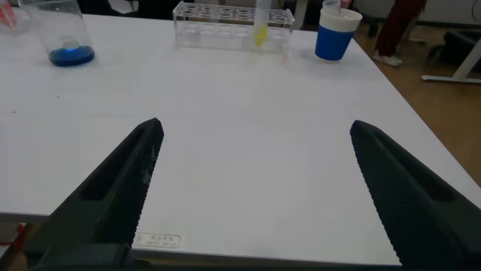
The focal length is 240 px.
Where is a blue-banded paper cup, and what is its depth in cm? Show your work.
Pixel: (338, 26)
Endpoints: (317, 31), (352, 37)
Apparent size = √((352 - 317)² + (37 - 31)²) = 36 px
True size ≈ 6.5 cm
Distance from the camera = focal length · true size / apparent size = 240 · 6.5 / 36 = 43.3 cm
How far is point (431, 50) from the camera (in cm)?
249.1
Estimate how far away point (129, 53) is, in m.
0.48
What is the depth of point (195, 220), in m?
0.23
